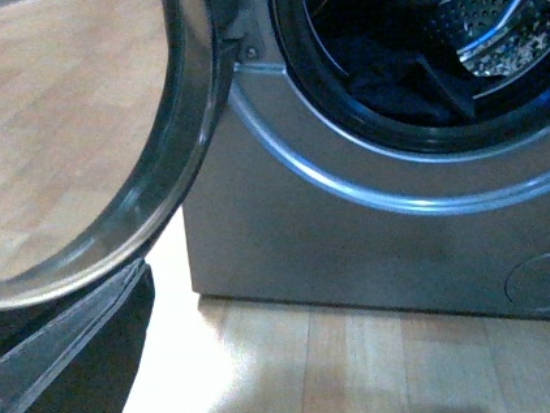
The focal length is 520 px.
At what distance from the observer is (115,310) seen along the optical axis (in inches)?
3.41

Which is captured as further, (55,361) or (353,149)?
(353,149)

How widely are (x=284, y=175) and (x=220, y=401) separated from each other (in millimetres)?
312

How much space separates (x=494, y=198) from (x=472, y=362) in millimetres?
247

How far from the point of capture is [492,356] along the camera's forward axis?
0.732 m

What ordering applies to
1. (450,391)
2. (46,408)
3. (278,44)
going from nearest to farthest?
(46,408) → (278,44) → (450,391)

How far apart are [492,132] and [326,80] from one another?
0.706 feet

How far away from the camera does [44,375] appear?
0.073m

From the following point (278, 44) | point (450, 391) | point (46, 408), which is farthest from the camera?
point (450, 391)

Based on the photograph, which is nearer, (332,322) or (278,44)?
(278,44)

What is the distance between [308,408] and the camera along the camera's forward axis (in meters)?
0.695

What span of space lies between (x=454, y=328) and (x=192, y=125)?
497 millimetres

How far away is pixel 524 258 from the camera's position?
72.1 cm

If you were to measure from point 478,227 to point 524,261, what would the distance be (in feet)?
0.301

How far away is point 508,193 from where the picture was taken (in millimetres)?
640

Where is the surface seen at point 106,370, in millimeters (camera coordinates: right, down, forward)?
(-27, 26, 86)

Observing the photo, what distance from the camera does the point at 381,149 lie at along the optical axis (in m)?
0.638

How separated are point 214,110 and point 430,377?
484 millimetres

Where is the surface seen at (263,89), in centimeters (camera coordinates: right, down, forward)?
(-1.2, -13.5, 59.6)

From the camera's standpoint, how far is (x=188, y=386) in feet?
2.373

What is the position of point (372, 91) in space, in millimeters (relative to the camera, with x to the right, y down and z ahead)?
(125, -147, 657)

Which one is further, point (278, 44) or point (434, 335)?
point (434, 335)

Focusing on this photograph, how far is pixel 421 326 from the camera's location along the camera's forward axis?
76.2cm
